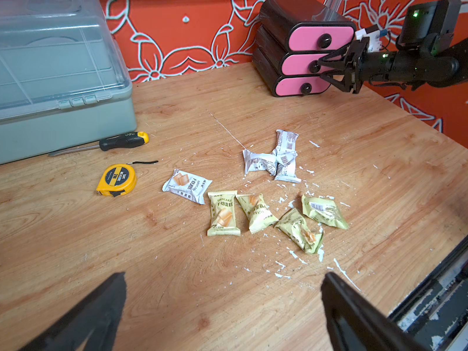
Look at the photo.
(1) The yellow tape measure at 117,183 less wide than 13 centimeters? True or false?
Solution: True.
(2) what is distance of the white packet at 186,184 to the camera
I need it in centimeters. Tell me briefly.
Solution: Approximately 37 centimeters.
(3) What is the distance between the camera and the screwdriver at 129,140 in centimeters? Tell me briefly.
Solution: Depth: 42 centimeters.
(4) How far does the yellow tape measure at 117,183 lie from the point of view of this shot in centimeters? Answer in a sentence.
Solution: Its depth is about 35 centimeters.
